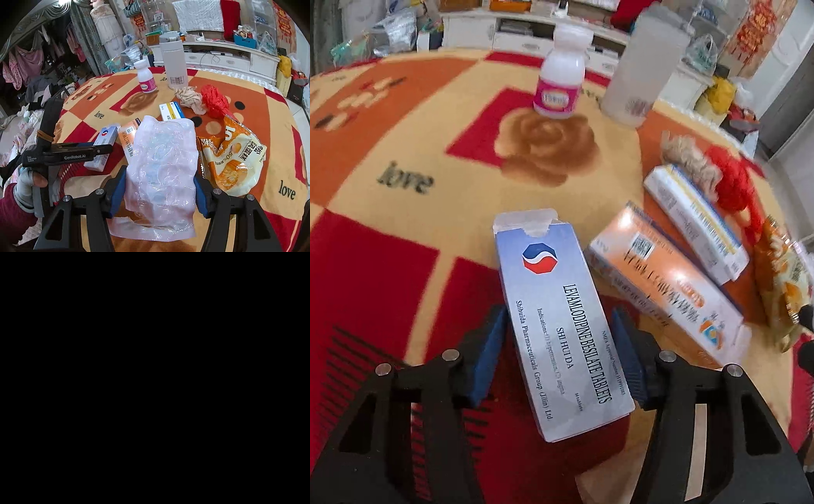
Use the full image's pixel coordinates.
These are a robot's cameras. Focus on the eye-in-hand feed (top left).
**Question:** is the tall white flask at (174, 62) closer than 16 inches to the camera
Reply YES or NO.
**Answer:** YES

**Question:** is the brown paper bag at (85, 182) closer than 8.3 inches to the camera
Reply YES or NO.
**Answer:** YES

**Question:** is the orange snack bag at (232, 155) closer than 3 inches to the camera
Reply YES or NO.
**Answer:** NO

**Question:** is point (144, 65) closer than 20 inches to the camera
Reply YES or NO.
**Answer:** YES

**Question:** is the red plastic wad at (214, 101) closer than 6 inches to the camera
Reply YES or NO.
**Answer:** NO

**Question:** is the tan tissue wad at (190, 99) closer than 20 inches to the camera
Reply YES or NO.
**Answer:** YES

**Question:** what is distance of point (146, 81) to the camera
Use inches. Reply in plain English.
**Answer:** The camera is 13.4 inches from point (146, 81).

